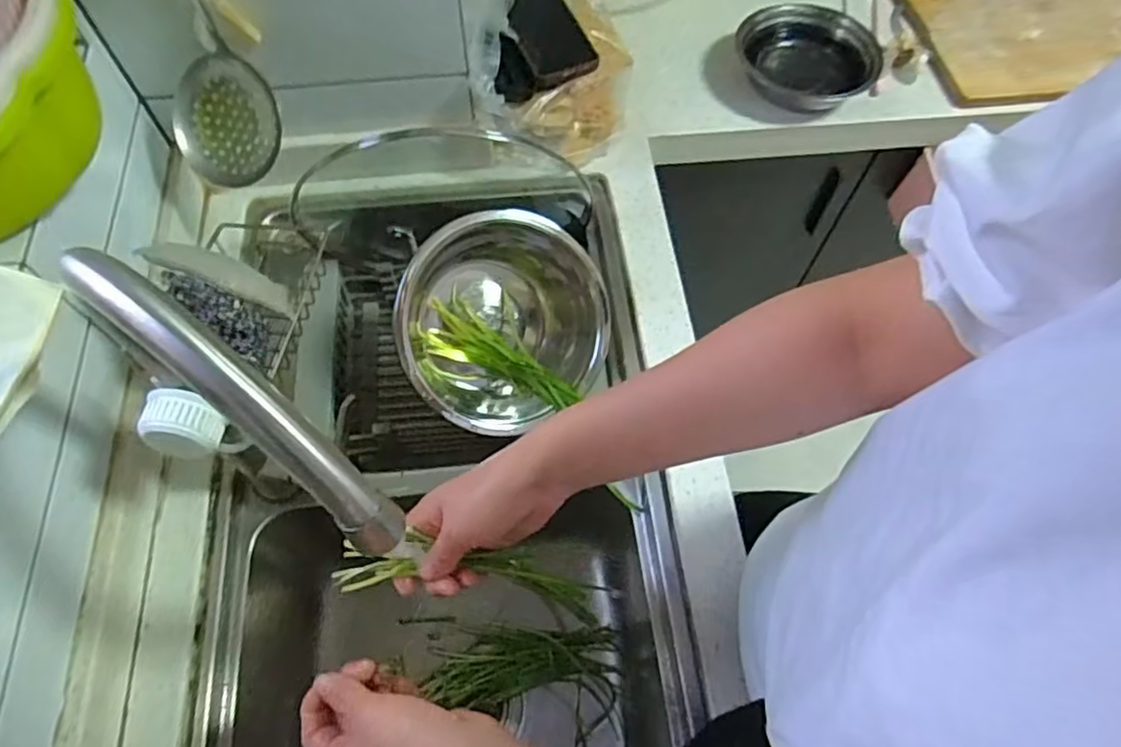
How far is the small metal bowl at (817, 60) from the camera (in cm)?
81.5
